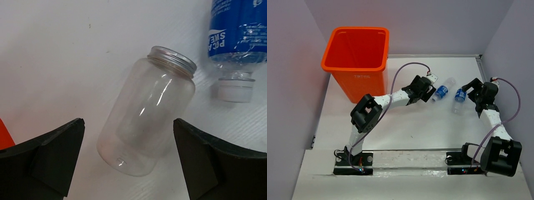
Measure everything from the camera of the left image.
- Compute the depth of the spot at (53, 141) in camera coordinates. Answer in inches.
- 3.8 in.
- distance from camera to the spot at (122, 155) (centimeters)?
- Roughly 22.6 cm.
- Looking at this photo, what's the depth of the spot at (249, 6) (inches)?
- 5.5 in or so.
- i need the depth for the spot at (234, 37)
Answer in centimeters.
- I'd estimate 14.3 cm.
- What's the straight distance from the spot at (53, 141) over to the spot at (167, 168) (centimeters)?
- They're about 15.8 cm apart.
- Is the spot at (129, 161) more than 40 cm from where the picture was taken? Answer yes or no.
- No
